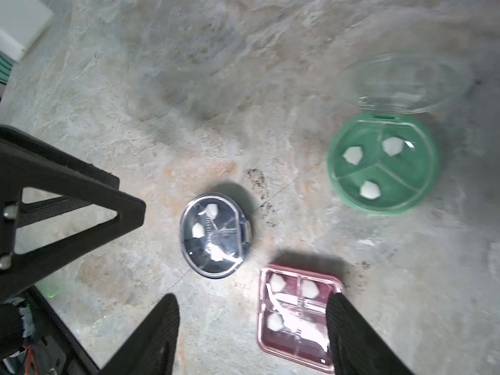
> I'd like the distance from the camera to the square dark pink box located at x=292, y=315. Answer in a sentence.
It's about 7.8 in away.
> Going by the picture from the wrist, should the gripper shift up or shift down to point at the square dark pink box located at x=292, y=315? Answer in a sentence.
Go down.
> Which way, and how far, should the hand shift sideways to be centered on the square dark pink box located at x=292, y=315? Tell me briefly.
Close to 1.5 in right.
